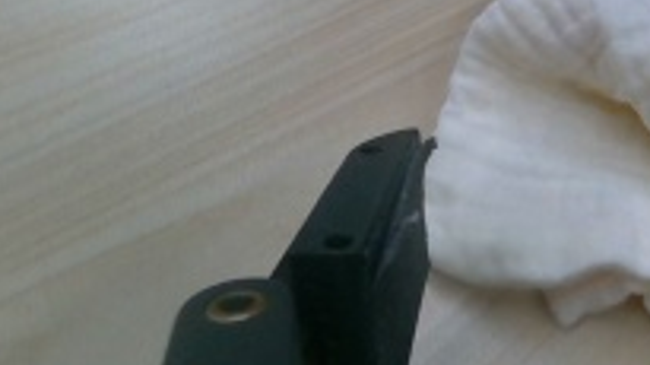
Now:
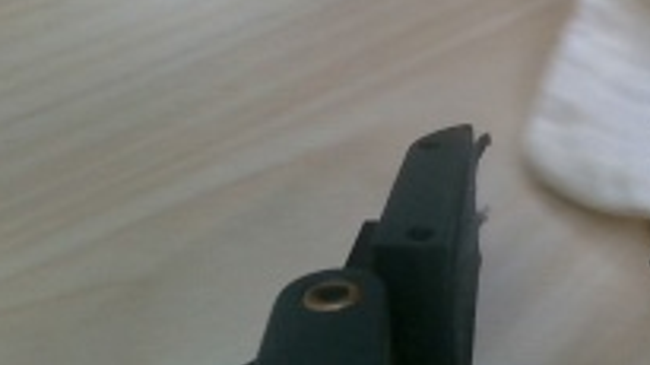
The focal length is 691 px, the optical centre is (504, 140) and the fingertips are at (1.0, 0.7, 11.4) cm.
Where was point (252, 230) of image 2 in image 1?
[143, 287]
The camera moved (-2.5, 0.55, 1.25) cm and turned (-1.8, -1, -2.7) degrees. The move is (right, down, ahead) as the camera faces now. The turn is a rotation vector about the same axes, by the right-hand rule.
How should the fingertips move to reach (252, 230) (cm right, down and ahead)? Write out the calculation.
Match in image 1: (143, 287)
Lens distortion: small
Without the rotation = (143, 287) rotated by (1.8, 1, 2.7) degrees = (154, 247)
Shift in x = 154 − 252 = -98 px
Pixels from centre = 154 − 504 = -350 px
Depth = (focal length × move right − pixels from centre × move ahead) / shift = (691 × (-2.5) − (-350) × 1.25) / (-98) = (-1727.5 − (-437.5)) / (-98) = -1290 / (-98) = 13.2 cm
Right of the camera = (x − centre x) × depth / focal length = (252 − 504) × 13.2 / 691 = -4.8 cm
Down from the camera = (y − centre y) × depth / focal length = (230 − 140) × 13.2 / 691 = 1.7 cm
From the fingertips = (right, down, depth) − fingertips = (-4.8, 1.7, 13.2) − (1.0, 0.7, 11.4) = (-5.8, 1.0, 1.8) cm
Between the fingers? no
